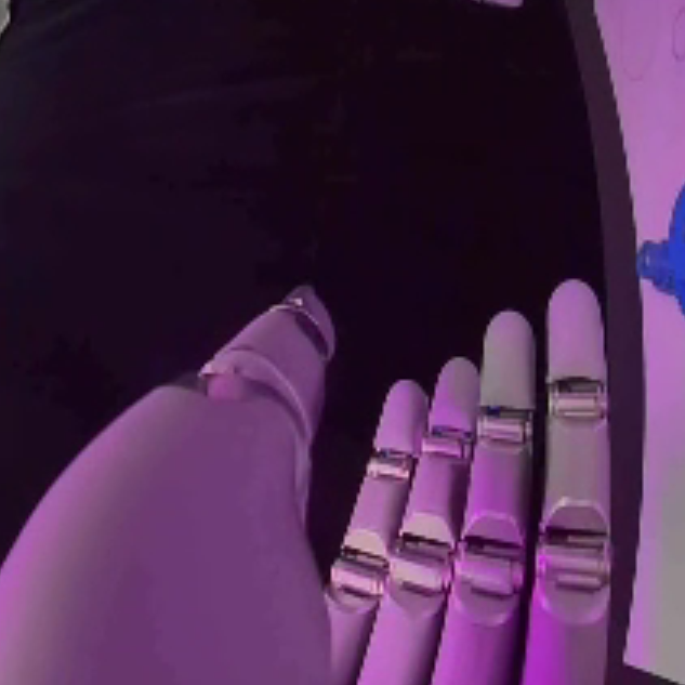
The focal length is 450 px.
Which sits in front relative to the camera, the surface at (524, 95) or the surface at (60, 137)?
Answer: When the surface at (524, 95) and the surface at (60, 137) are compared by distance to the camera, the closer is the surface at (524, 95).
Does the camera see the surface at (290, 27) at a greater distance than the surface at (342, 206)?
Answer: yes
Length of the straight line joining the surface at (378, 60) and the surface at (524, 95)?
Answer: The real-world distance between the surface at (378, 60) and the surface at (524, 95) is approximately 26.6 centimetres.
